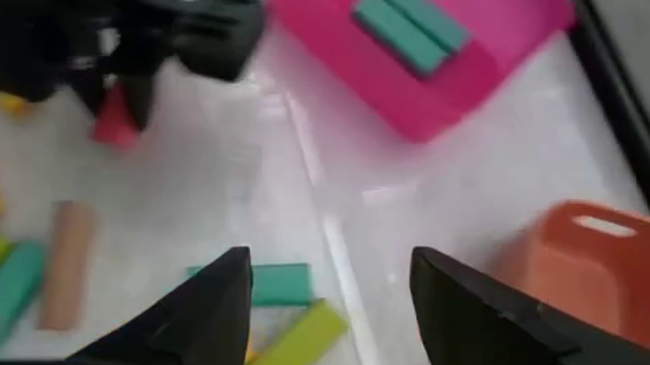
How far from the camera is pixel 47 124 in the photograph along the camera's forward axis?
0.983 feet

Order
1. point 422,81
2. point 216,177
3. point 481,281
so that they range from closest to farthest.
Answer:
point 481,281 < point 216,177 < point 422,81

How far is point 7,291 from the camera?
243 mm

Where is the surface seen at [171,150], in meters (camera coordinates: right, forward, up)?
(-0.109, 0.307, 0.023)

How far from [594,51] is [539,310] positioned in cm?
38.1

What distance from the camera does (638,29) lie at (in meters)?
1.52

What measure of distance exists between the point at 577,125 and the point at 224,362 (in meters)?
0.36

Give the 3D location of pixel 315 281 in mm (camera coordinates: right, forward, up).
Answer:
(-7, 292, -66)

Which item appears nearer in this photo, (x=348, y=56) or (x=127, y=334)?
(x=127, y=334)

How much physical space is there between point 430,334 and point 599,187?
1.024ft

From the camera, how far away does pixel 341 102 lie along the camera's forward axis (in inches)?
13.41

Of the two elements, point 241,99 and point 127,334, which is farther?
point 241,99

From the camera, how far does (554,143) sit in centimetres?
35.6

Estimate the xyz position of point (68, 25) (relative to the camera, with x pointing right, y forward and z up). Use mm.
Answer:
(-102, 169, 63)

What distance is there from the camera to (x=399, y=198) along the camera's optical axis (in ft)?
1.05

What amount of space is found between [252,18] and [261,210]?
0.13 metres

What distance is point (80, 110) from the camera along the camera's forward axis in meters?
0.31

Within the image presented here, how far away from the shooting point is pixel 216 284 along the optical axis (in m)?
0.08

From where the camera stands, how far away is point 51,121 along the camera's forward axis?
300 mm

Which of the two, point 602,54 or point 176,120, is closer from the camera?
point 176,120

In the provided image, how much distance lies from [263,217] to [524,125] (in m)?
0.21

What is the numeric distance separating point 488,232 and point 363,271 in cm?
9.5

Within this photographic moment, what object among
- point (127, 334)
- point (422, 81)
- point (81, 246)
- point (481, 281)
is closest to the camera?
point (127, 334)
